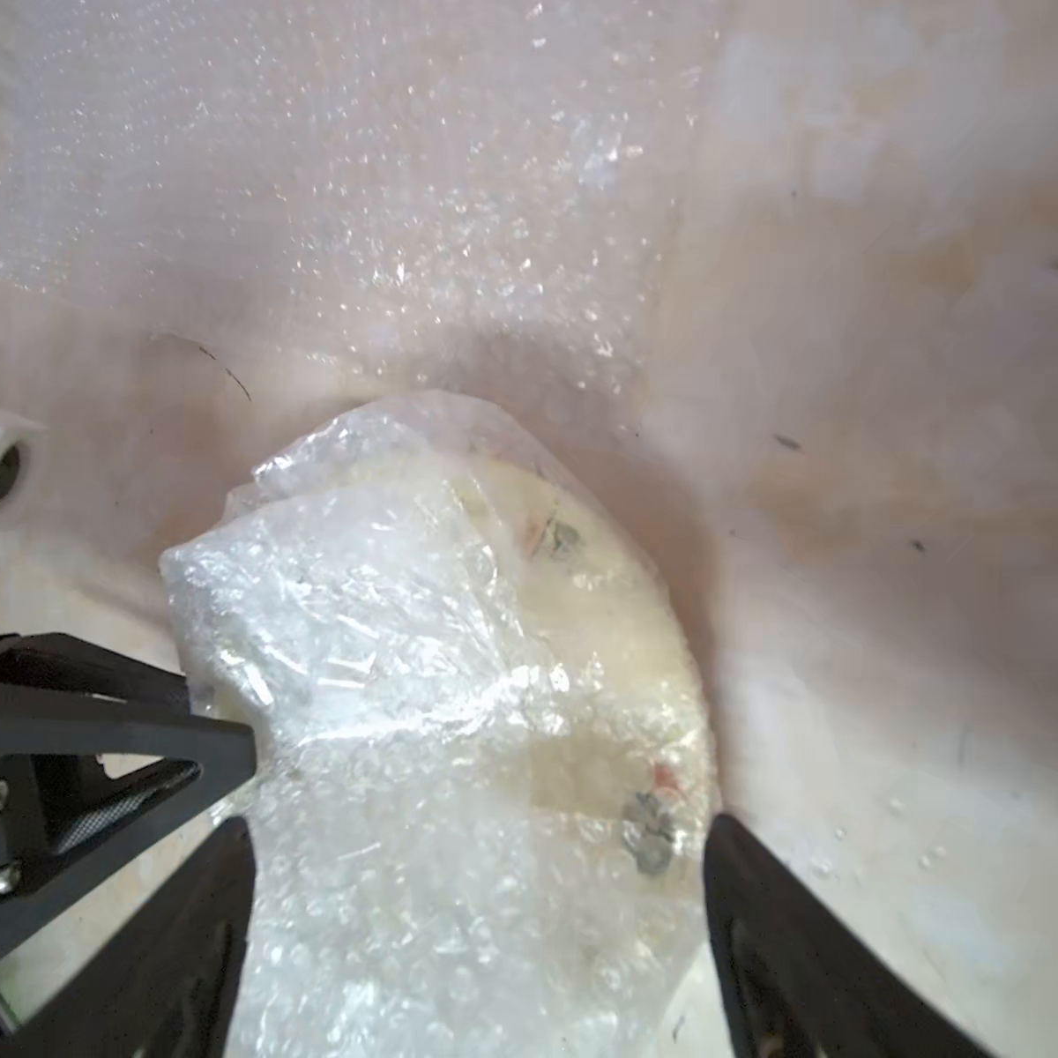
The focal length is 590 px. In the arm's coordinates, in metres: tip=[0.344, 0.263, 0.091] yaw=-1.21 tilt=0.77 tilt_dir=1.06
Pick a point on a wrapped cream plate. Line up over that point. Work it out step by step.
Wrapped cream plate: at (592, 661)
Spot straight below the gripper: (602, 763)
Gap right in the picture ≈ -0.001 m
Gap up in the picture ≈ 0.024 m
Picture right, in the arm's axes = (cos(yaw), sin(yaw)) = (cos(-1.21), sin(-1.21)) = (0.353, -0.936)
Picture up, in the arm's axes = (-sin(yaw), cos(yaw)) = (0.936, 0.353)
Move = gap right · picture right + gap up · picture up = -0.001 · (0.353, -0.936) + 0.024 · (0.936, 0.353) = (0.022, 0.009) m
Goal = tip + move = (0.344, 0.263) + (0.022, 0.009) = (0.366, 0.272) m
Distance to move = √(0.022² + 0.009²) = 0.024 m
Lined up before moving (within 0.02 m)? 0.024 ≥ 0.02, so no
